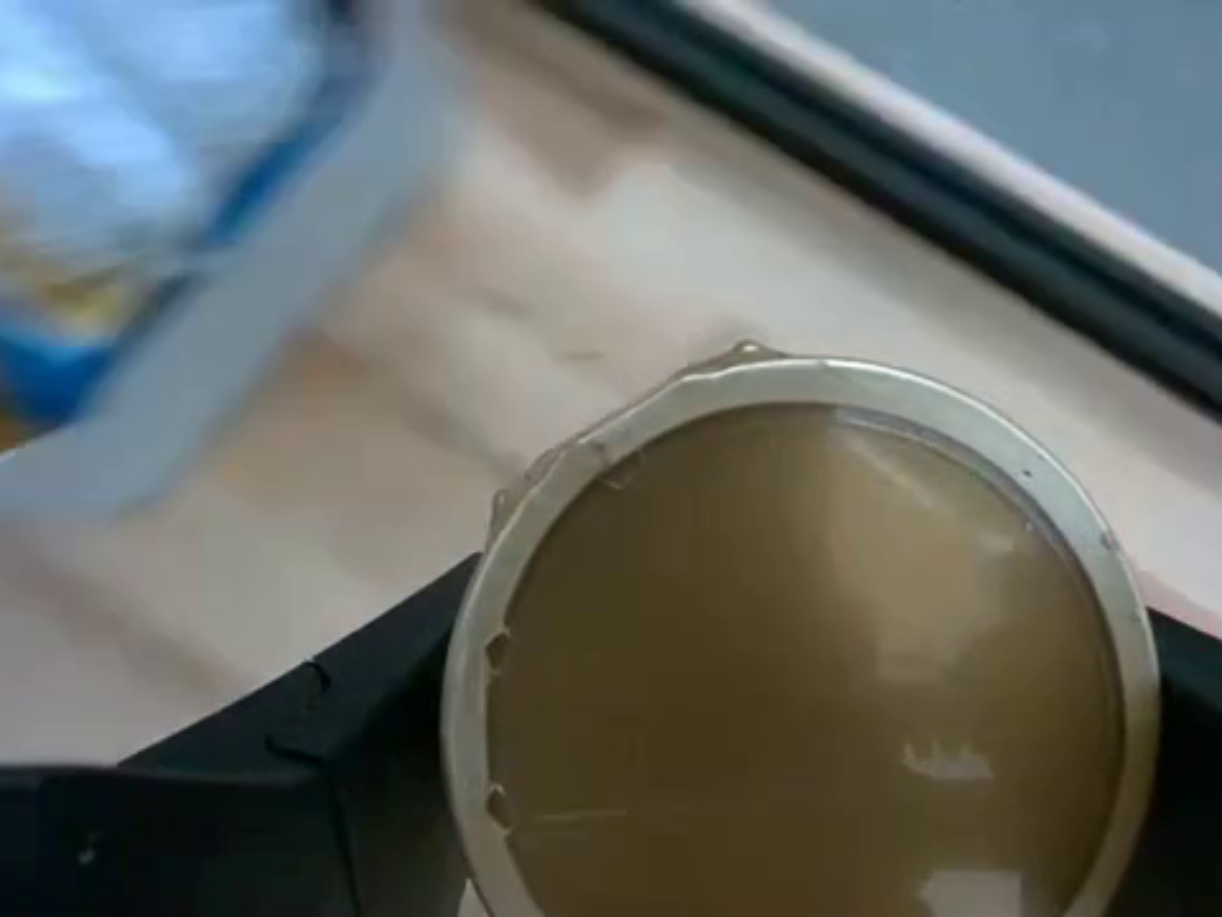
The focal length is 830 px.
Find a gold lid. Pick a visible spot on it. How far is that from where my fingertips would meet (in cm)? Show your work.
Where the fingertips would meet: at (763, 592), depth ≈ 10.9 cm
Gold lid: at (803, 673), depth ≈ 6.8 cm
Ahead = object depth - fingertip depth = 6.8 - 10.9 = -4.1 cm
Right of the fingertips ≈ -0.1 cm
Down from the fingertips ≈ 0.0 cm
Distance = sqrt(ahead^2 + right^2 + down^2) = sqrt((-4.1)^2 + (-0.1)^2 + 0.0^2) = 4.1 cm
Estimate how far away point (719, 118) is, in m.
0.270
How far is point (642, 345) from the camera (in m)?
0.258
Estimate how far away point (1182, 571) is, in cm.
24.5
